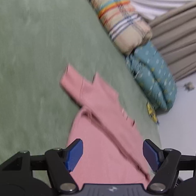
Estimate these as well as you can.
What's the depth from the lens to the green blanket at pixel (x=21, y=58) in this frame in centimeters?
27 cm

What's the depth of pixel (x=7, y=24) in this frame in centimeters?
26 cm

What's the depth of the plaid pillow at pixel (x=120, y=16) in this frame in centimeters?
115 cm

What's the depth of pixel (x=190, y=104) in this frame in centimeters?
137 cm

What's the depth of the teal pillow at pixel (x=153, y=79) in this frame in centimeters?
135 cm

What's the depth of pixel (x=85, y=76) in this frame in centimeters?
48 cm

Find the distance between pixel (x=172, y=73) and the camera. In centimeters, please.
177 cm

